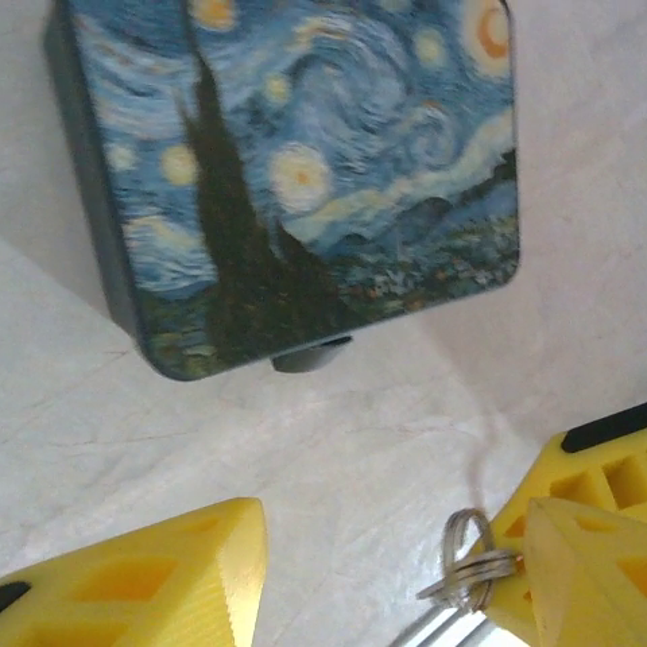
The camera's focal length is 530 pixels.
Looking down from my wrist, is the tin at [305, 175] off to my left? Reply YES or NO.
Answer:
YES
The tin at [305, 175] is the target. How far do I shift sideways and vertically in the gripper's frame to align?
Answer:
1.2 in left, 1.5 in up
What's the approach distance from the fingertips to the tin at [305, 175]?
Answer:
~4.6 in
